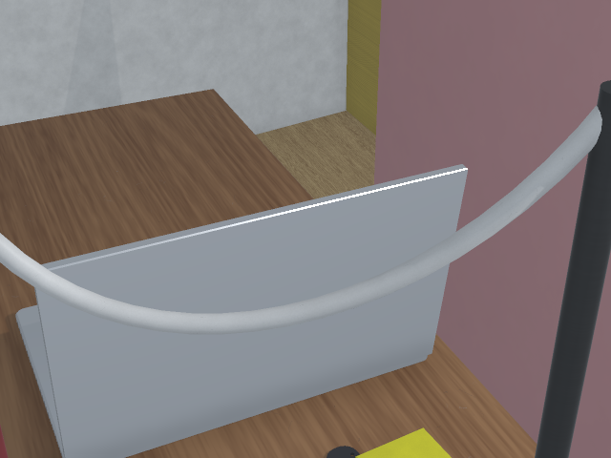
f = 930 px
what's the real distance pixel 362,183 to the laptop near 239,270 2337 mm.
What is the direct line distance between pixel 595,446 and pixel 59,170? 791 mm.
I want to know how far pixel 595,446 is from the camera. 1222 mm.
